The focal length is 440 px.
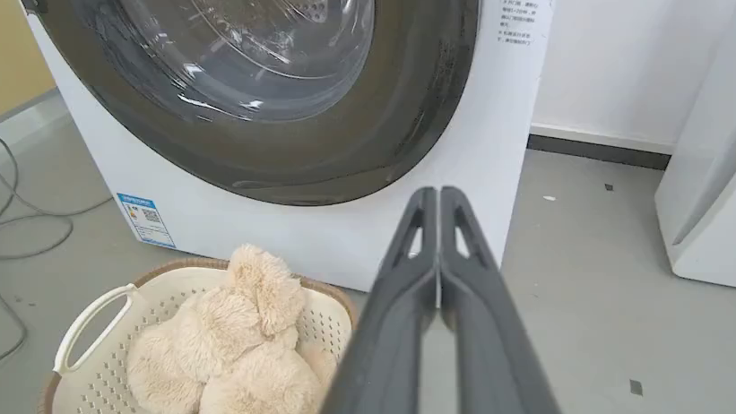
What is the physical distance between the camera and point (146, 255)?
0.843 metres

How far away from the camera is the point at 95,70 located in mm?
536

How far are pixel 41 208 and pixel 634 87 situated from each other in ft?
4.029

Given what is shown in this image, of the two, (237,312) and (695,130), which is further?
(695,130)

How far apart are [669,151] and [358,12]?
0.805 meters

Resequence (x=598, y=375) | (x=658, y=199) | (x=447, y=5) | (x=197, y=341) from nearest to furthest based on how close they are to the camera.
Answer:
(x=447, y=5), (x=197, y=341), (x=598, y=375), (x=658, y=199)

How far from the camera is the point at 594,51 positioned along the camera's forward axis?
0.810 m

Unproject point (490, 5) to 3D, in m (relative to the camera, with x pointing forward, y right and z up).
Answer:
(0.359, 0.105, 0.174)

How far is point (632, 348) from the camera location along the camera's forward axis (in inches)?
24.64

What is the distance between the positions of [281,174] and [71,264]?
53.5cm

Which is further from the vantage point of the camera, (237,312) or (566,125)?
(566,125)

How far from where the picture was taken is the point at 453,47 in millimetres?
345

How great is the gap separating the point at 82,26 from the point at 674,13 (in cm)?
91.1

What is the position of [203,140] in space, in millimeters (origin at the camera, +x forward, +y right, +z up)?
(551, -193, 81)

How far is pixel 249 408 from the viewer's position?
0.504 meters

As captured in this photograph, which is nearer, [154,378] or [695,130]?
[154,378]

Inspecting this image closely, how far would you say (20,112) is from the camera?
1146 millimetres

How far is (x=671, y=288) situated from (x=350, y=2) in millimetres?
682

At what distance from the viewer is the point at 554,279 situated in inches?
28.82

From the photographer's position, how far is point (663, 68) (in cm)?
77.9

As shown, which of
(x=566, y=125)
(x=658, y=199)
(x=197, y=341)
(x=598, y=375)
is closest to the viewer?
(x=197, y=341)

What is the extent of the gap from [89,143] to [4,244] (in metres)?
0.374

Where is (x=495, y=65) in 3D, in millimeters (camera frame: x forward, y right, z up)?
(392, 118, 132)
